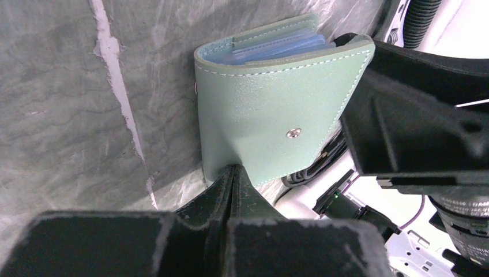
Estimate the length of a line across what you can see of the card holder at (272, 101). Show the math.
True size ≈ 7.6 cm
Opposite edges: (197, 107), (351, 93)
Size in pixels = √((351 - 197)² + (107 - 93)²) = 155 px
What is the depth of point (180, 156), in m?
0.128
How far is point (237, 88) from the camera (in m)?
0.097
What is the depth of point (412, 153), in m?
0.152
